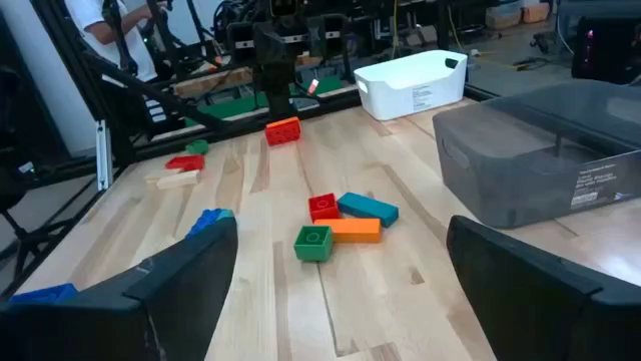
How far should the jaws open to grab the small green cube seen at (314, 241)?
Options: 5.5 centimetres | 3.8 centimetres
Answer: 3.8 centimetres
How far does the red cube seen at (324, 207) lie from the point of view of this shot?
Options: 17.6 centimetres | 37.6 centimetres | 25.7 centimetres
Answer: 37.6 centimetres
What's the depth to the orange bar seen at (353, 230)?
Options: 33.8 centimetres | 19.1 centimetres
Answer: 33.8 centimetres
